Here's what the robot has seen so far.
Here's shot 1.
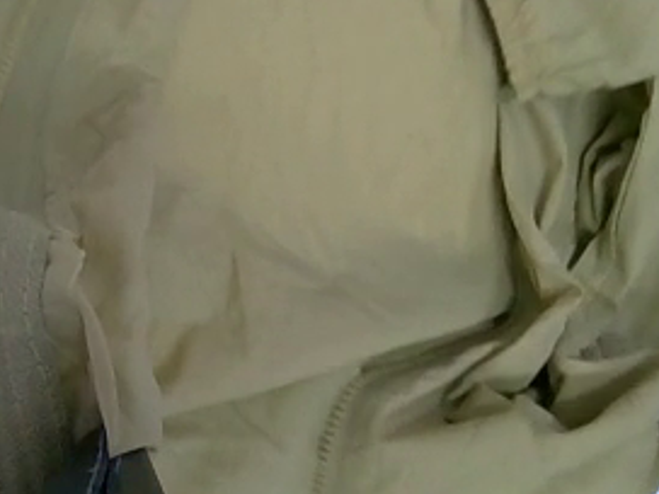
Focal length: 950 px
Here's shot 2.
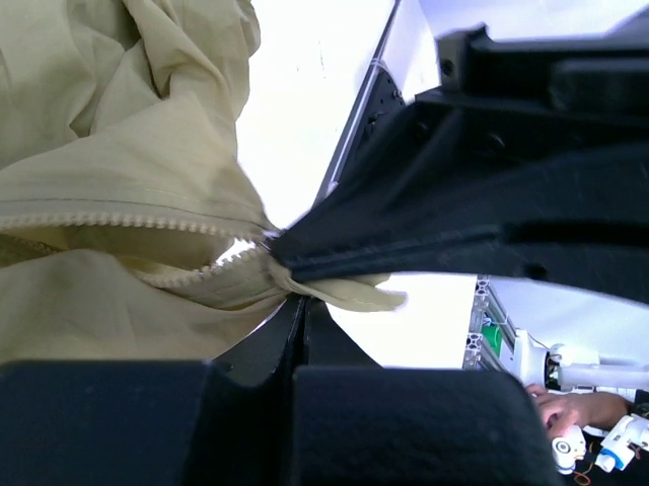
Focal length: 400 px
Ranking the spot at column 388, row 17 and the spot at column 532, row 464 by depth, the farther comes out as the spot at column 388, row 17.
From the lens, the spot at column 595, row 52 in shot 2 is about 10.6 centimeters away.
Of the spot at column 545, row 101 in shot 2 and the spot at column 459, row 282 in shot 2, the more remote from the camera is the spot at column 459, row 282 in shot 2.
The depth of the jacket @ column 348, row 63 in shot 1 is 37.3 centimeters.
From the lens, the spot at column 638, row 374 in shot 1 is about 42.9 centimeters away.
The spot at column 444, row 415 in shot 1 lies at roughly 40.3 centimeters from the camera.
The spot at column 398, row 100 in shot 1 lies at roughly 39.2 centimeters from the camera.
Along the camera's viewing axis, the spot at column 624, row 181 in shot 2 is 8.9 centimeters out.
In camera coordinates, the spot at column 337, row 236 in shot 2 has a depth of 12.2 centimeters.
